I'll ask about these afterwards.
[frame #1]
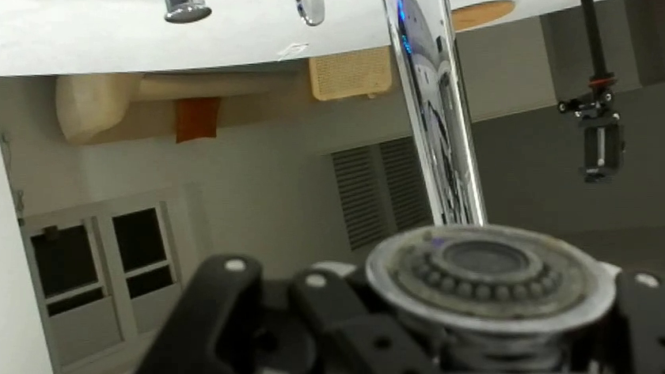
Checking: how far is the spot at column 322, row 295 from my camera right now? about 0.12 m
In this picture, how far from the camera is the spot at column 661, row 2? about 5.55 m
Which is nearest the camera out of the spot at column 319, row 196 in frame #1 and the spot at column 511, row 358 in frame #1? the spot at column 511, row 358 in frame #1
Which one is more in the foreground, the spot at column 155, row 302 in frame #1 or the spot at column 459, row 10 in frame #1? the spot at column 459, row 10 in frame #1
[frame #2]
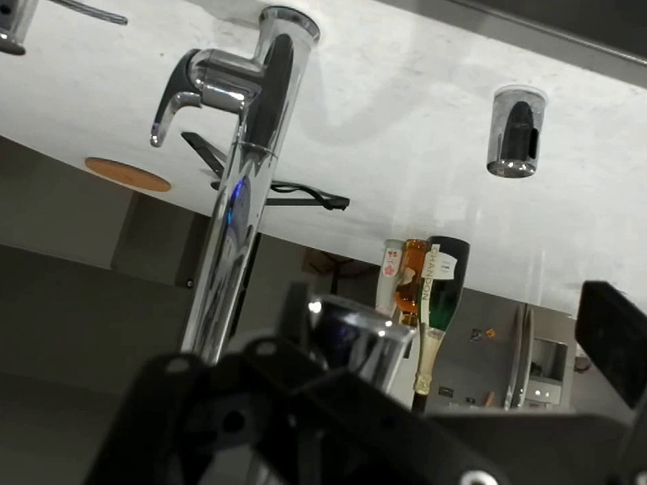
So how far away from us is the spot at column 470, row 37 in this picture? about 0.37 m
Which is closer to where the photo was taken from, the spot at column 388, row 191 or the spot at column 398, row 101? the spot at column 398, row 101
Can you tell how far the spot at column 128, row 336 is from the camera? about 6.30 m
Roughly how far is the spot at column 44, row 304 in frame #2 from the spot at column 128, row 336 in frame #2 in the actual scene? about 1.08 m
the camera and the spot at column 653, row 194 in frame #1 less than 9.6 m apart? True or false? true
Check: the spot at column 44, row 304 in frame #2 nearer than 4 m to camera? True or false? false
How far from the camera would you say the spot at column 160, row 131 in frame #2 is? about 0.38 m
